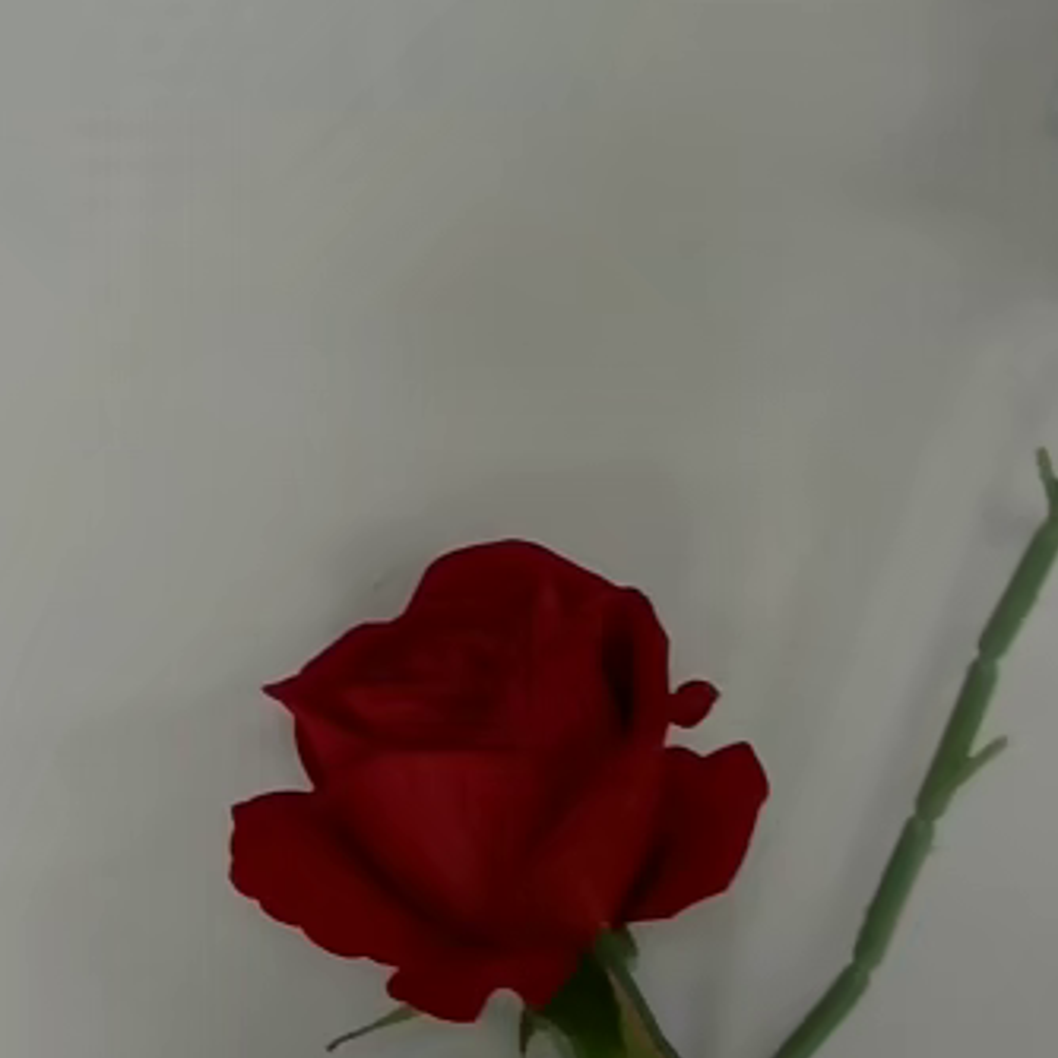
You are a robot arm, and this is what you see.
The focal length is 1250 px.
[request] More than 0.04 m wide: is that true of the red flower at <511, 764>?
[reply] Yes
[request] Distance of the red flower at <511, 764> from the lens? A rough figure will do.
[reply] About 19 cm
